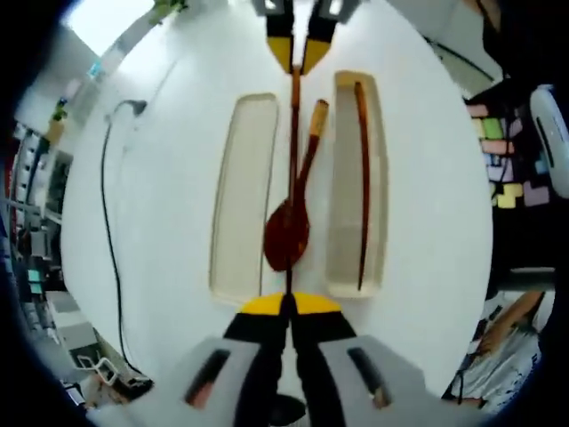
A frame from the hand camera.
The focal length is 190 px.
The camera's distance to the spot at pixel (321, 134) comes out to 7 in.
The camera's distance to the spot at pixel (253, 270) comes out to 7 in.
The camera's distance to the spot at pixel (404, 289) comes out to 6 in.
